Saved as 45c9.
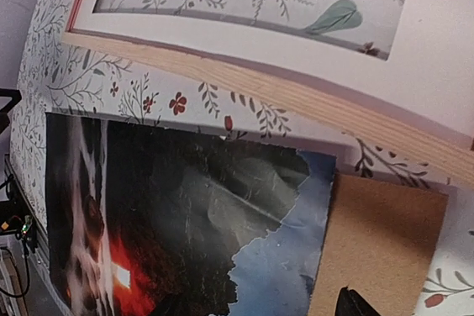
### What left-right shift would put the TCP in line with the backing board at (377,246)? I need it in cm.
right by 5.8 centimeters

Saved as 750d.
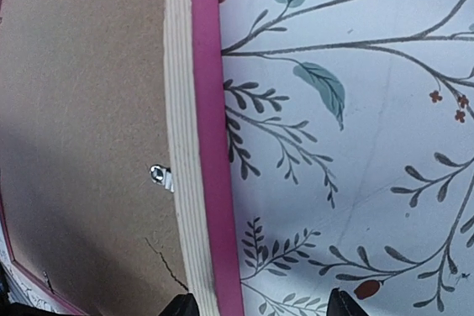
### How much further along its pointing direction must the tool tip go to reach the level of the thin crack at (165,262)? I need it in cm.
around 3.6 centimeters

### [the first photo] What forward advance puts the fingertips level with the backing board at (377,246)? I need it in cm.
around 3.6 centimeters

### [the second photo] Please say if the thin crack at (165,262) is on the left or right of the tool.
left

